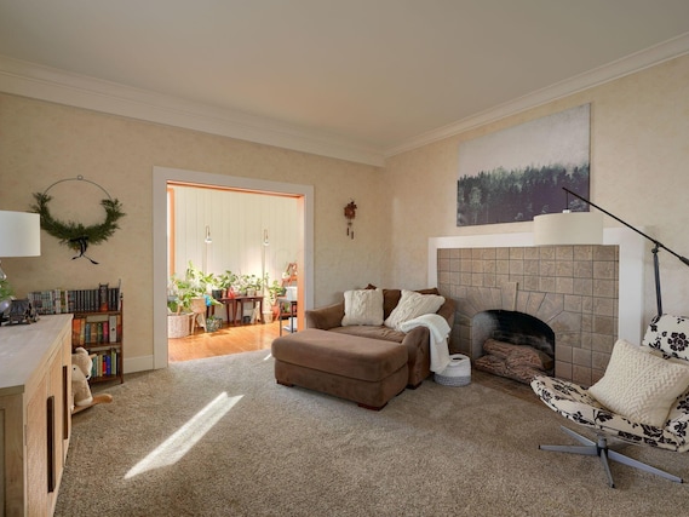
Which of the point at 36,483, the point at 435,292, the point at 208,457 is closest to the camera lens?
the point at 36,483

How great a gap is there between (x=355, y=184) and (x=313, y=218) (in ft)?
2.89

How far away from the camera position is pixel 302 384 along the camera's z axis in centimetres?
339

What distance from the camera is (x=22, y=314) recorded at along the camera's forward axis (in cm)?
223

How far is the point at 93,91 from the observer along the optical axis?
11.6ft

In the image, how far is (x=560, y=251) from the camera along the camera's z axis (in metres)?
3.53

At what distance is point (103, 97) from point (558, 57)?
4.07 meters

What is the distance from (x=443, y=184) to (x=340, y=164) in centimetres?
150

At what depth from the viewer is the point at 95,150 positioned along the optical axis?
3631 mm

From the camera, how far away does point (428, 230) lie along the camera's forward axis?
16.0 ft

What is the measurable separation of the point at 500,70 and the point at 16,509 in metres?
3.94

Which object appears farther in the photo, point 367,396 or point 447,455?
point 367,396

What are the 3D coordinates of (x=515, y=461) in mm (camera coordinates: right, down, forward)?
(1033, 1229, 2260)

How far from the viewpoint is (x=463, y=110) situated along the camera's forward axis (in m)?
4.10

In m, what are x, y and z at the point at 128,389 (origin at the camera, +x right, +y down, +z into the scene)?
(-1.94, 1.18, 3.40)

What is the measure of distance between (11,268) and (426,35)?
12.9ft

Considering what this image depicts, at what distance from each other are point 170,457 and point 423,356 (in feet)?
7.23

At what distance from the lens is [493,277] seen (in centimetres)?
408

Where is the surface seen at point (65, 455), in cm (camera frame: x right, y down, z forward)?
(-166, 117, 225)

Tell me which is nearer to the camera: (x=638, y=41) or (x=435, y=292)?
(x=638, y=41)

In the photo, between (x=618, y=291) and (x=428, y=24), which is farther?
(x=618, y=291)

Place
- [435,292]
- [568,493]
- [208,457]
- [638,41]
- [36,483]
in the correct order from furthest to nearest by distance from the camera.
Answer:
[435,292]
[638,41]
[208,457]
[568,493]
[36,483]

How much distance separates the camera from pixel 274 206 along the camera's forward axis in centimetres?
783
